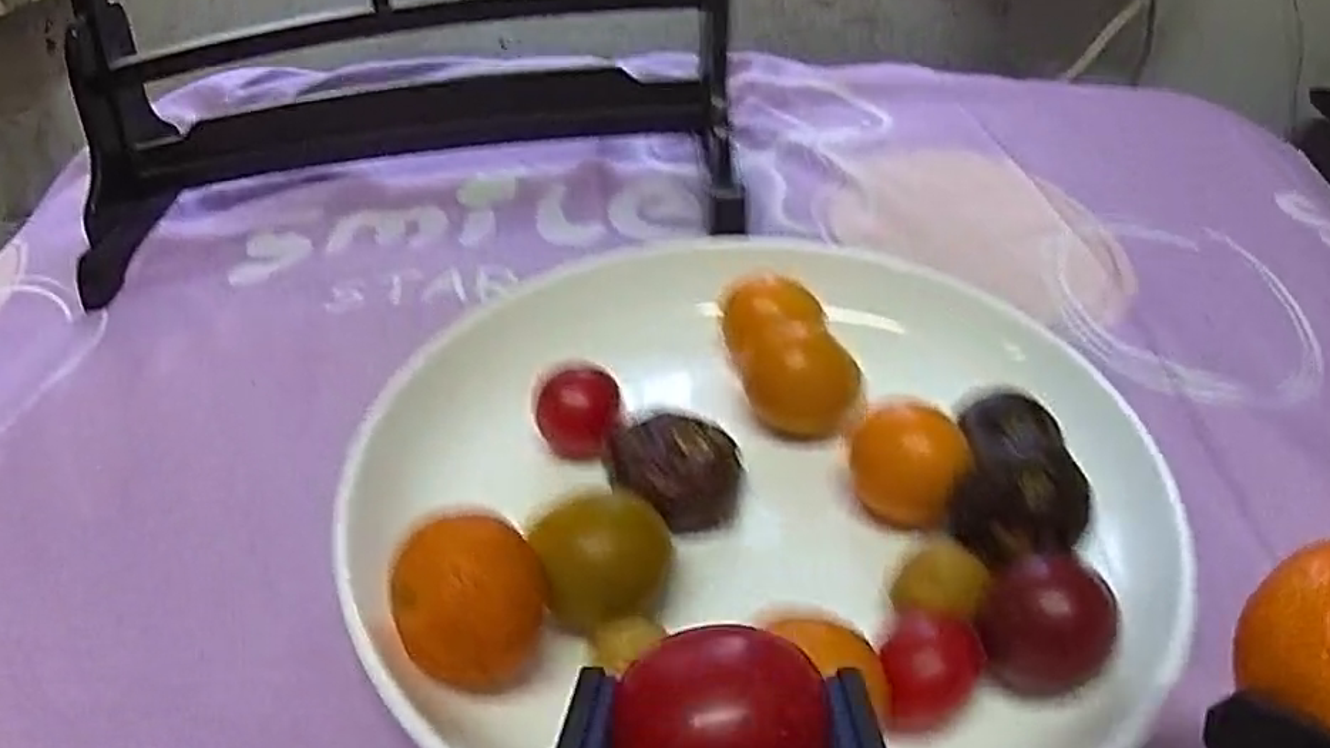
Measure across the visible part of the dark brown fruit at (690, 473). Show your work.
Real span ≈ 4.1 cm
Edges: (627, 424), (733, 507)
Apparent span = √((733 − 627)² + (507 − 424)²) = 135 px
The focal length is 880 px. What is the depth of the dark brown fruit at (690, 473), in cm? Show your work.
Depth = focal length × real span ÷ apparent span = 880 × 4.1 ÷ 135 = 26.7 cm
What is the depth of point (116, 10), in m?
0.349
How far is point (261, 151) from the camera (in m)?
0.411
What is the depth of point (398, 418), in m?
0.269
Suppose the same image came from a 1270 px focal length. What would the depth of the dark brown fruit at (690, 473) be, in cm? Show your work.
Depth = focal length × real span ÷ apparent span = 1270 × 4.1 ÷ 135 = 38.6 cm
